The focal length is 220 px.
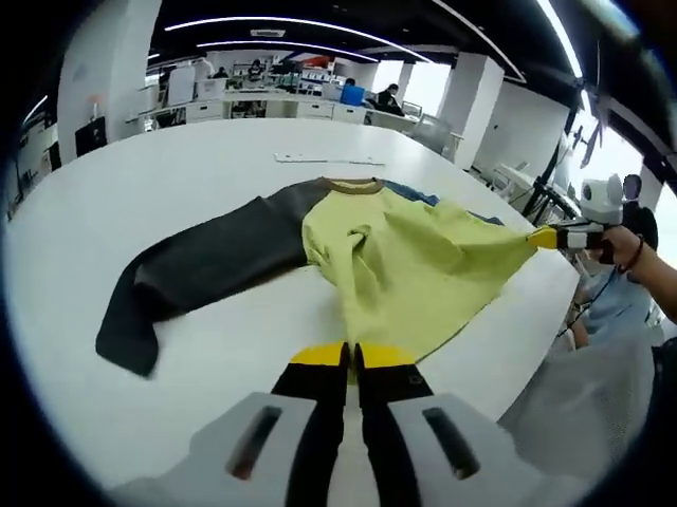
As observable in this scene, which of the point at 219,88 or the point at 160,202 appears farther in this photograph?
the point at 219,88

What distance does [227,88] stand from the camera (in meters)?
3.514

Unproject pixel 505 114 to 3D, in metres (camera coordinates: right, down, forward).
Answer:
(3.573, -3.043, 3.476)

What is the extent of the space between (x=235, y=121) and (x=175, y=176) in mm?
545

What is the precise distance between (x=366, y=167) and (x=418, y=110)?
14.584 ft

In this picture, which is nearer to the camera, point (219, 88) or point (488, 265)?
point (488, 265)

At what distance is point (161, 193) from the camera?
0.288 meters

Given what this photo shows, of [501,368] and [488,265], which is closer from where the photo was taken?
[501,368]

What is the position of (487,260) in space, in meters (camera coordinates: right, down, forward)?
(0.189, 0.017, 0.264)

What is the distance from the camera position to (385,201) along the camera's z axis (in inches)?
15.36

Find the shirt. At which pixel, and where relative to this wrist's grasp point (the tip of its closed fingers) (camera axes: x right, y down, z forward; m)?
[407, 264], offset (0.070, -0.031, 0.127)

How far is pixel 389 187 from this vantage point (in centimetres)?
43.9

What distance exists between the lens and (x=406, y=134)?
8.509 ft

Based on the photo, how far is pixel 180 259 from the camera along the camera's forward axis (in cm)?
20.0

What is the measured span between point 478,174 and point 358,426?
526.0 centimetres

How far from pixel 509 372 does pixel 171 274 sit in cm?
39.2

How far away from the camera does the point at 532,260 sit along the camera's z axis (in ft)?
1.255

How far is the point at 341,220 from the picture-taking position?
0.316 meters

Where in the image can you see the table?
(159, 190)
